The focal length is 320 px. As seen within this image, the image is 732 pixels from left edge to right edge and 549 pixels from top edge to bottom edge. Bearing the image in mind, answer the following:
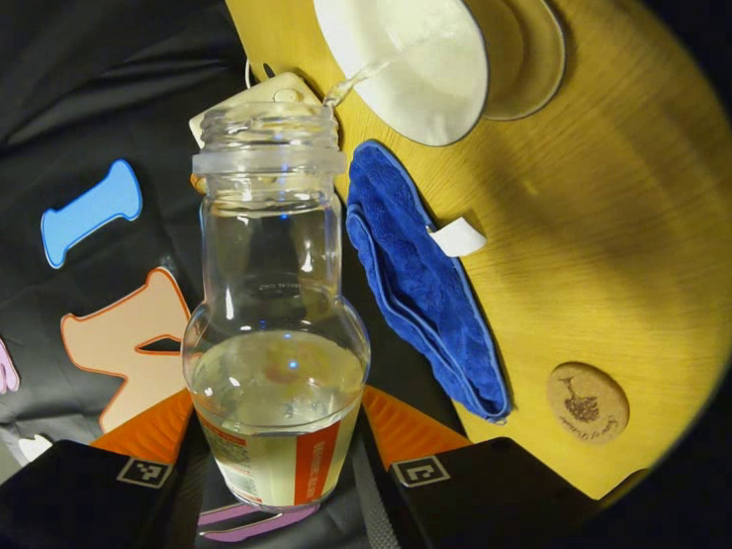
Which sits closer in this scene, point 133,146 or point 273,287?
point 273,287

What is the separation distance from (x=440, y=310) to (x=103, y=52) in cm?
62.3

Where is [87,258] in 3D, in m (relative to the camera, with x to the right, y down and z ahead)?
(-0.453, -0.022, 0.374)

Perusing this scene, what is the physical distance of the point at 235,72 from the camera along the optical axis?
0.39 meters

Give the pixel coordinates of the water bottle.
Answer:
(275, 314)

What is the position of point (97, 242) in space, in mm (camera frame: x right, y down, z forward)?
(-433, -53, 378)

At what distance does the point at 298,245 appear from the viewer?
0.08m

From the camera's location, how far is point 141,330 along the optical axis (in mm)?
388

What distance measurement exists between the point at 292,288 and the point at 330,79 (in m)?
0.27

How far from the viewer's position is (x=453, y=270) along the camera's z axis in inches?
10.60

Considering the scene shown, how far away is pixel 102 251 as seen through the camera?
1.252ft

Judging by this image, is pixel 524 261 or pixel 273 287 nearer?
pixel 273 287

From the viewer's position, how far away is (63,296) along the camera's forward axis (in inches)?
14.15

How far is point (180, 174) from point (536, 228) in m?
0.48

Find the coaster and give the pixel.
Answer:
(587,402)

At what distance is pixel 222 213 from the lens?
0.244ft

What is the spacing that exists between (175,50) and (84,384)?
0.66m

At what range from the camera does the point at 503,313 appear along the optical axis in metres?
0.24

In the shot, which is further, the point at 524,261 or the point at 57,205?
the point at 57,205
